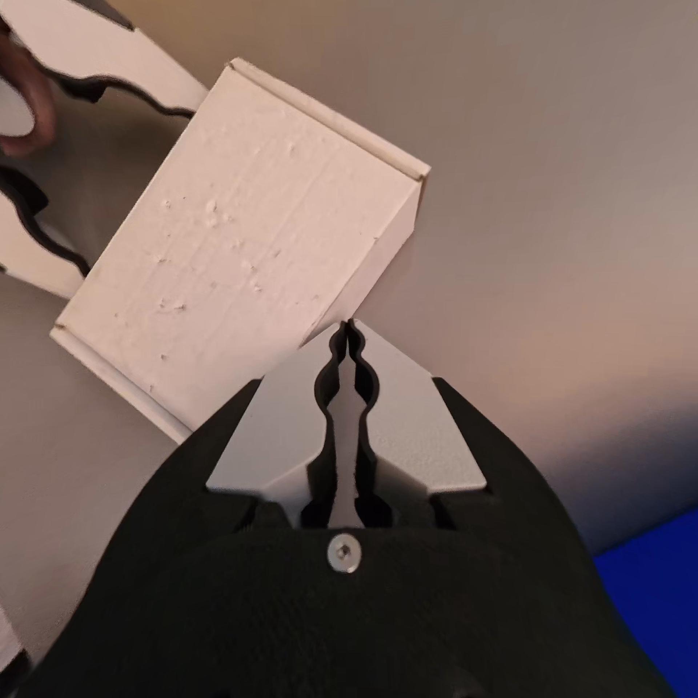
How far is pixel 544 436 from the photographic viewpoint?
16.7 centimetres

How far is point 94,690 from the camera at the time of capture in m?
0.037

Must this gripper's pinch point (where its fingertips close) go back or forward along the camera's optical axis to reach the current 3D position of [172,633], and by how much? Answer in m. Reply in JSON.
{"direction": "back", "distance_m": 0.111}

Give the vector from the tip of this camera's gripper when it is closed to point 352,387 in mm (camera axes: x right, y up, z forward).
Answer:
(4, -37, 26)

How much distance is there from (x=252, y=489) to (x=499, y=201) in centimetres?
19.1

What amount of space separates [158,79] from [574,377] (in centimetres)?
25.9

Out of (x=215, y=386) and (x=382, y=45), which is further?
(x=382, y=45)

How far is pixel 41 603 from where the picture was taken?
0.200m

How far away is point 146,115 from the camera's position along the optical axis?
0.633 ft

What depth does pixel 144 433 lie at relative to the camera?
19.3 centimetres

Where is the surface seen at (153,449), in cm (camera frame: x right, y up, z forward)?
(-12.9, -6.6, 19.3)

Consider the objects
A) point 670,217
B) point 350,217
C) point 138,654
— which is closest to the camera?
point 138,654

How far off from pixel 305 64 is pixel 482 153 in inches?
4.83

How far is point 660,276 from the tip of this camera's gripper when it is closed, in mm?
174

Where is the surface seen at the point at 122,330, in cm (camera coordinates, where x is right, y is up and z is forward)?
(-10.4, 0.9, 13.4)

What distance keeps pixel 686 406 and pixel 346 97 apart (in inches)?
10.31

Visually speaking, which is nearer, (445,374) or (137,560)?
(137,560)

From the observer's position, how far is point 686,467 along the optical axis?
0.158m

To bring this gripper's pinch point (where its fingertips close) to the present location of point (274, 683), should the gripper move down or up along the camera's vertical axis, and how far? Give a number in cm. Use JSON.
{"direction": "down", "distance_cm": 5.6}

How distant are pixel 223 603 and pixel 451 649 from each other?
34 millimetres

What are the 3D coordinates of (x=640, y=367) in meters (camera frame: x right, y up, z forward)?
(0.160, -0.010, 0.161)

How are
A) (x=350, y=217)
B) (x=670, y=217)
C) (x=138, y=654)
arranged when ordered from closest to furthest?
(x=138, y=654), (x=350, y=217), (x=670, y=217)

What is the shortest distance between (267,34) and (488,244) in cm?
19.1

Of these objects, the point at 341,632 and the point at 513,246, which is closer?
the point at 341,632

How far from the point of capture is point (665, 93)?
160mm

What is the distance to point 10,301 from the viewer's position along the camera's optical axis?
204 millimetres

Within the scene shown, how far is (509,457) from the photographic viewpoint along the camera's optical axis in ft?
0.233
